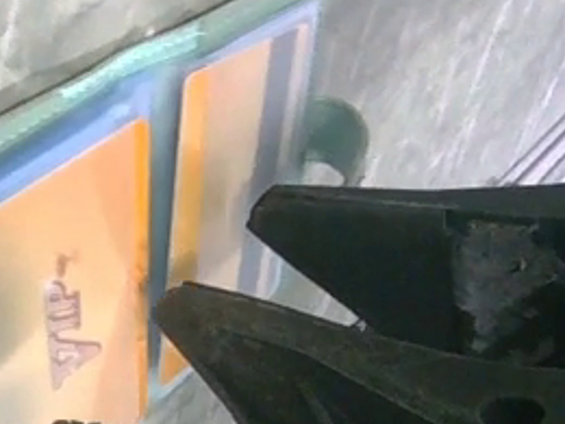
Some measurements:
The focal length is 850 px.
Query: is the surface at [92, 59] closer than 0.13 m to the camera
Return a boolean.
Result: False
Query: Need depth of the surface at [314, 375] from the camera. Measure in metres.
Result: Approximately 0.162 m.
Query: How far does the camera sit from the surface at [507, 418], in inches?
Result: Approximately 5.4 in.
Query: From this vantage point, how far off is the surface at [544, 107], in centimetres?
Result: Approximately 56.3 cm.
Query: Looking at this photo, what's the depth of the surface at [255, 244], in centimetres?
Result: Approximately 25.7 cm.
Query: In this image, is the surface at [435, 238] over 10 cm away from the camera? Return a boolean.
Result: True
